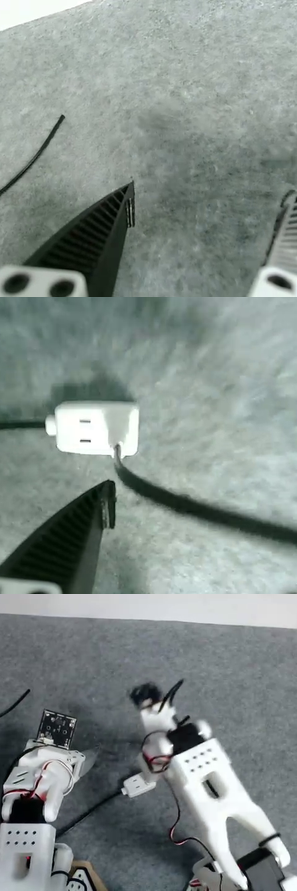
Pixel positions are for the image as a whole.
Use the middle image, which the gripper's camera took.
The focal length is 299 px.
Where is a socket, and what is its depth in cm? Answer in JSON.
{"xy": [94, 430], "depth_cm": 17.1}
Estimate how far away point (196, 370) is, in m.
0.18
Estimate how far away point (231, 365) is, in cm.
18.2
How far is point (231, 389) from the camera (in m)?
0.19
